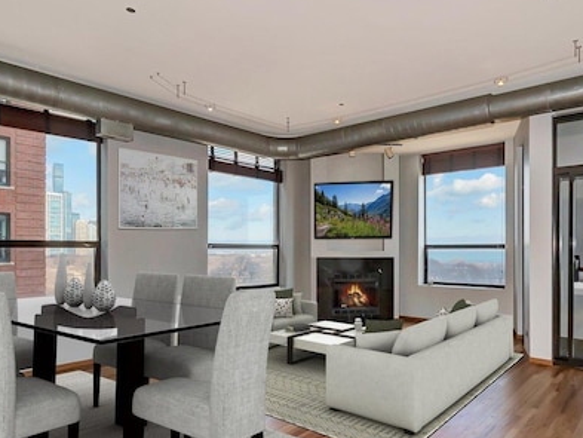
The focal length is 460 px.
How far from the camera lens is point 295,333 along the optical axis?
17.2ft

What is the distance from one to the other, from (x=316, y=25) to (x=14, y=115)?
3.47 m

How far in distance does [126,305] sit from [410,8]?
3.11 metres

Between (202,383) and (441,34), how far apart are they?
2975 millimetres

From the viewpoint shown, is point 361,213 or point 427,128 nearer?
point 427,128

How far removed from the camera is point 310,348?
4.69 metres

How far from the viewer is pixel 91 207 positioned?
18.9 ft

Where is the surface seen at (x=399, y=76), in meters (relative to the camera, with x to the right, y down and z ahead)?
(1.06, -1.38, 4.40)

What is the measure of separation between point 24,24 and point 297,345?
11.7ft

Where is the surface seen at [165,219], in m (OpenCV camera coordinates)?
(-1.55, 0.00, 6.17)

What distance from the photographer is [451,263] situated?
7309 millimetres

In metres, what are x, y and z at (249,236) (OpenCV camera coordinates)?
(-0.62, 0.29, 7.61)

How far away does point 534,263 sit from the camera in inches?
190

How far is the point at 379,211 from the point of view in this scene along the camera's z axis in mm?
7430

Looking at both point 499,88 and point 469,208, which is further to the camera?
point 469,208

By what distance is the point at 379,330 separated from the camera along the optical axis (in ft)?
14.4

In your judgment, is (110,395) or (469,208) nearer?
(110,395)

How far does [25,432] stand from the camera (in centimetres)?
253

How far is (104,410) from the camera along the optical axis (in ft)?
13.1

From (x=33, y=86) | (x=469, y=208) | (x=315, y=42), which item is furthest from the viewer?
(x=469, y=208)

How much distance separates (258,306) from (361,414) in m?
1.65

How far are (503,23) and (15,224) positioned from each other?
4.99m

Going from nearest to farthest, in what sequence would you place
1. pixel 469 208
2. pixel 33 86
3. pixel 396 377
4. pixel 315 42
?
1. pixel 396 377
2. pixel 315 42
3. pixel 33 86
4. pixel 469 208
